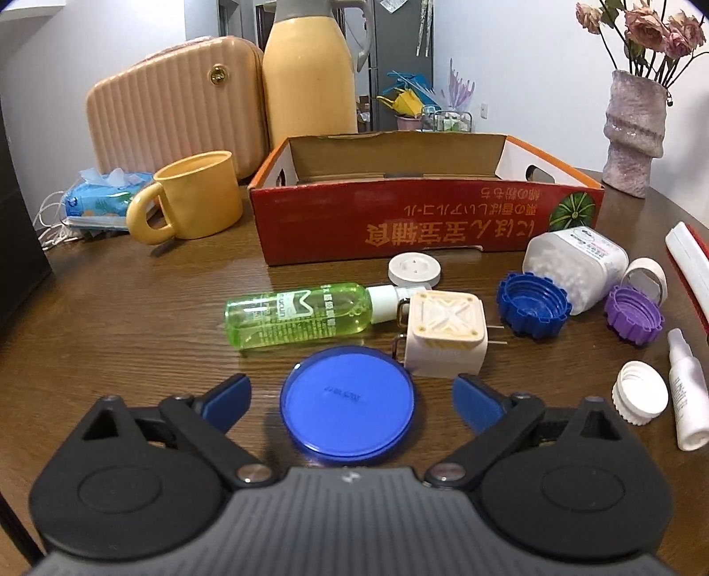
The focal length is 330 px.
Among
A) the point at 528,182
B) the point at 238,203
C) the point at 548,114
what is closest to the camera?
the point at 528,182

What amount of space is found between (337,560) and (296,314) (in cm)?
15.4

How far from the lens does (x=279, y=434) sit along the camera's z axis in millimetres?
155

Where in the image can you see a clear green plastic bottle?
(301, 316)

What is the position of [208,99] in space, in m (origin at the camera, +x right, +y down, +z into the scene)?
(-0.204, -0.277, 0.377)

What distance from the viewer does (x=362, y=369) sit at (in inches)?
6.62

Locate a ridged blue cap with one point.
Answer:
(531, 305)

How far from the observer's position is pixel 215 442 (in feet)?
0.226

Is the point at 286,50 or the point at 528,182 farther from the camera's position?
the point at 286,50

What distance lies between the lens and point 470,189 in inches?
9.35

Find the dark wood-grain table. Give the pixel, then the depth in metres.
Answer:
(134, 319), 0.230 metres

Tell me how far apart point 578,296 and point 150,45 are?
119.45 inches

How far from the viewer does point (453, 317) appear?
0.559 ft

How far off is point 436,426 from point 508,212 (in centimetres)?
19.0

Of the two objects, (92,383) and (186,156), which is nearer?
(92,383)

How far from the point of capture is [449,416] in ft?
0.519

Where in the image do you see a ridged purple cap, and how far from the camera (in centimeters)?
[633,312], 18.8 centimeters

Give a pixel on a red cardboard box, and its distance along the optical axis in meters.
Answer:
[424,212], 0.250 meters

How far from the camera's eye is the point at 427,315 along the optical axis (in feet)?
0.565

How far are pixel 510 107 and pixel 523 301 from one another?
1517 millimetres

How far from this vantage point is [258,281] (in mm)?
262

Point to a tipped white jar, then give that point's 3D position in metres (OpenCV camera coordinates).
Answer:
(576, 265), at (0.158, -0.021, 0.195)

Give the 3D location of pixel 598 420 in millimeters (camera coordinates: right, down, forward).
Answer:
(75, 38, 75)
